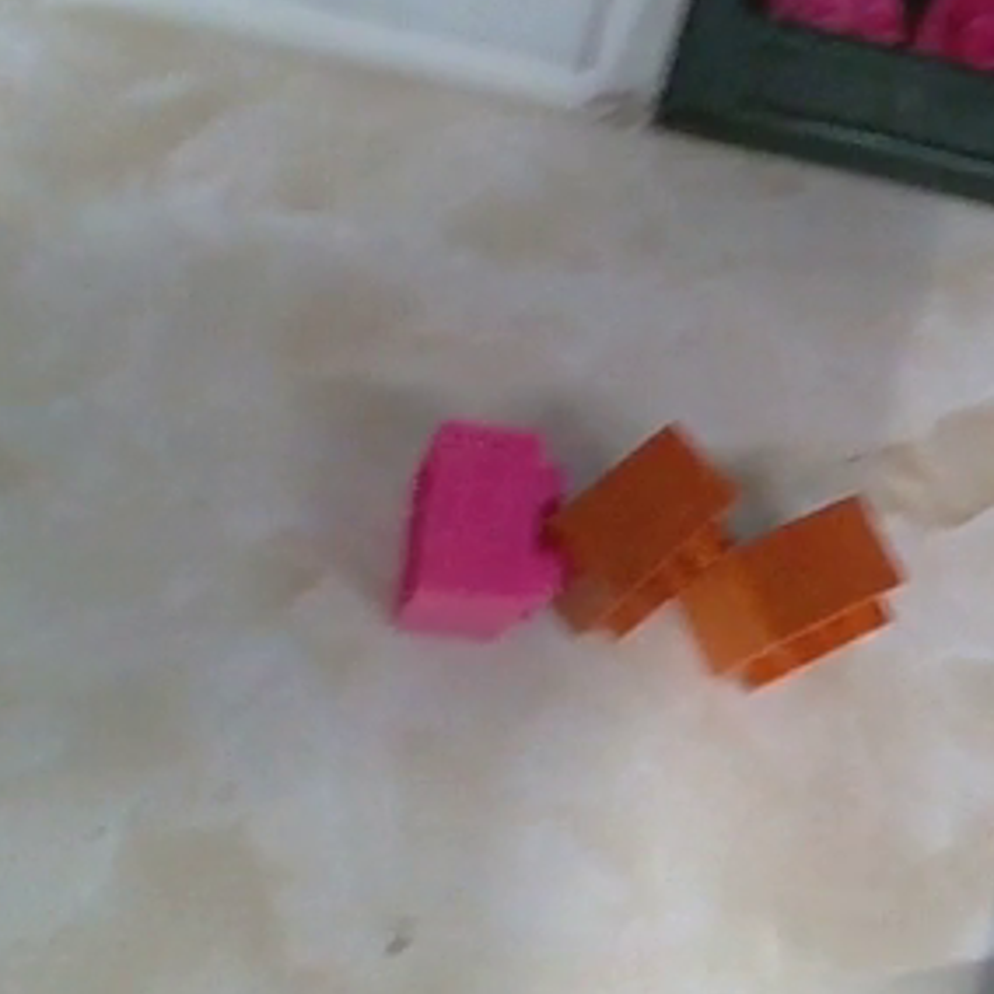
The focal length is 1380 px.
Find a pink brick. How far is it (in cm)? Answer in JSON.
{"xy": [988, 26], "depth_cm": 32.9}
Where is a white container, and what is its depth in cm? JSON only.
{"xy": [551, 1], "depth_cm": 27.3}
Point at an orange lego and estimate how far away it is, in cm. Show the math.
Location: (638, 533)
Endpoints: (557, 600), (713, 470)
Size in the image = sqrt((713 - 557)**2 + (600 - 470)**2) = 203 px
Actual size ~ 3.7 cm
Distance from the camera = focal length * actual size / size in the image = 1380 * 3.7 / 203 = 25.2 cm
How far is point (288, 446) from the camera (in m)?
0.266
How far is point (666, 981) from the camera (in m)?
0.248
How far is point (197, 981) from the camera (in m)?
0.226
